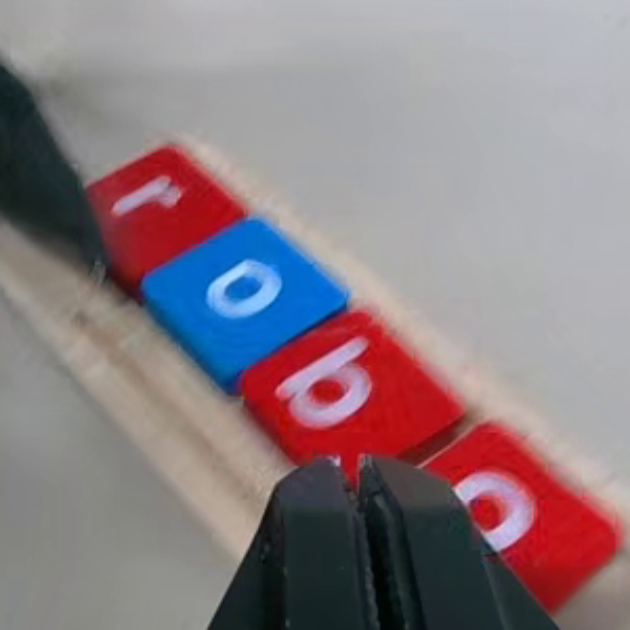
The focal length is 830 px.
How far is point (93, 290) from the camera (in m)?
0.176
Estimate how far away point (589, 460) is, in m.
0.147
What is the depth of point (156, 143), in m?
0.202
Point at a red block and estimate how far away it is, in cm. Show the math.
Pixel: (538, 523)
Endpoints: (467, 435), (589, 576)
Size in pixels = √((589 - 467)² + (576 - 435)²) = 186 px
True size ≈ 3.0 cm
Depth = focal length · true size / size in pixels = 830 · 3.0 / 186 = 13.4 cm
